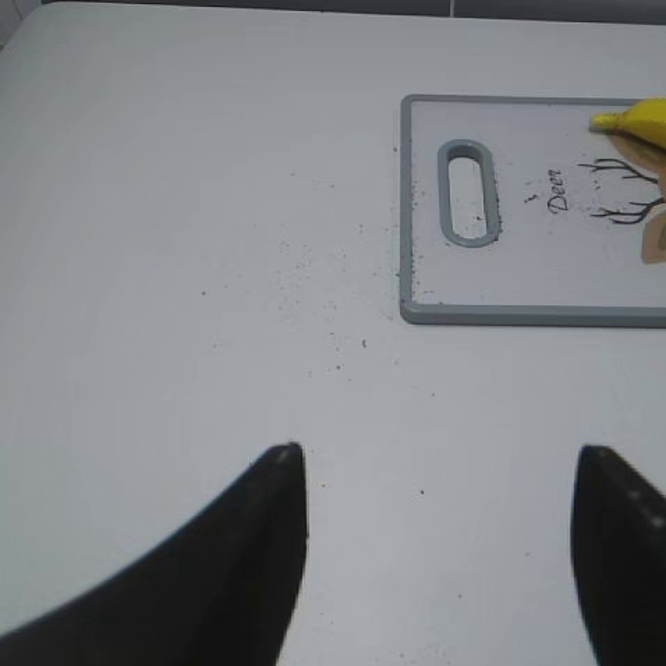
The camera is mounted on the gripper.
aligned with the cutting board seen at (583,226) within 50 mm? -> nope
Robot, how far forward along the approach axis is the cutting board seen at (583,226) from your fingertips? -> Around 353 mm to go.
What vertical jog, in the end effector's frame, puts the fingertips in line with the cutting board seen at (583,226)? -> It's 33 mm down.
